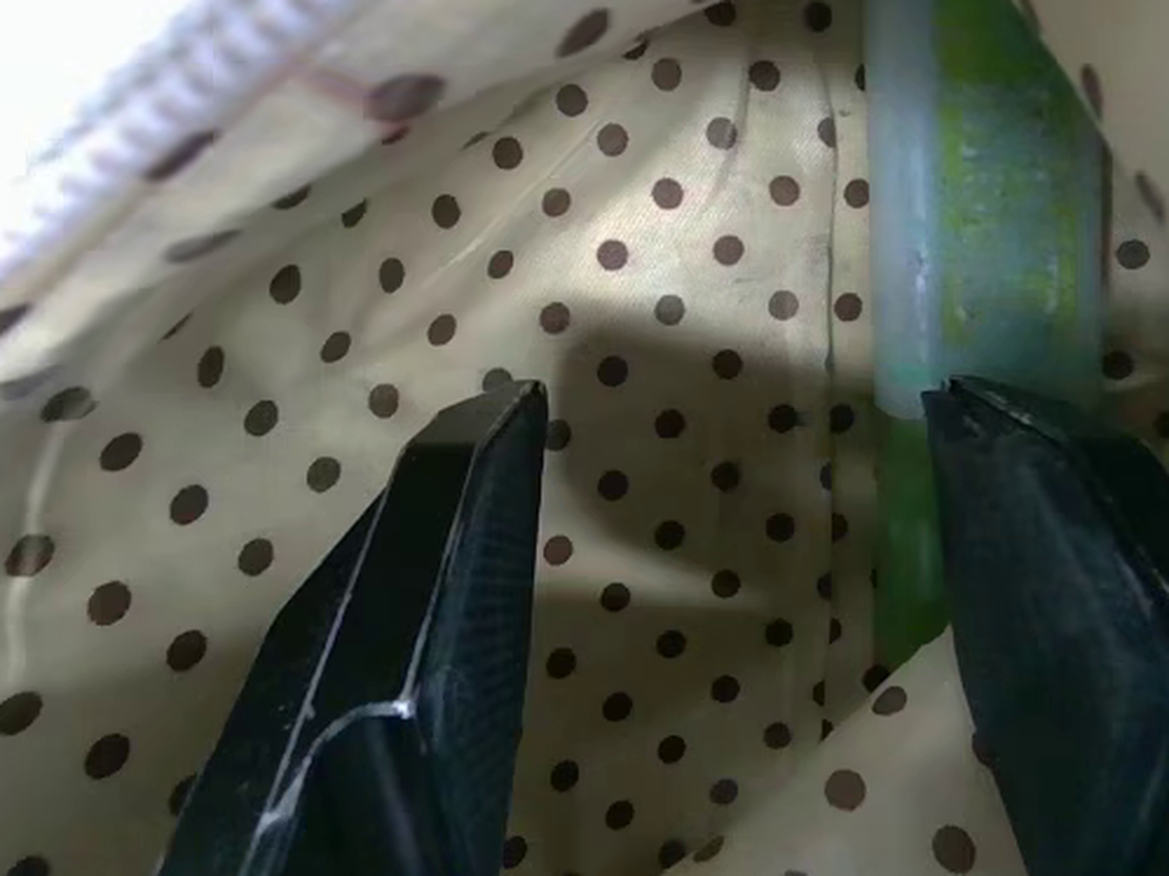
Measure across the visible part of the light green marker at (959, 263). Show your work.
Actual size ≈ 2.6 cm
Endpoints: (873, 266), (1105, 260)
Size in pixels = √((1105 − 873)² + (266 − 260)²) = 232 px
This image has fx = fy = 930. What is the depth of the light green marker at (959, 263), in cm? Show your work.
Depth = focal length × actual size / size in pixels = 930 × 2.6 / 232 = 10.4 cm
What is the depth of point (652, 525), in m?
0.117
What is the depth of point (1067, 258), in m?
0.105
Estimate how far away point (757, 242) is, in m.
0.118
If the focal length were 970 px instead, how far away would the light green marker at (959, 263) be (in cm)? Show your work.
Depth = focal length × actual size / size in pixels = 970 × 2.6 / 232 = 10.9 cm
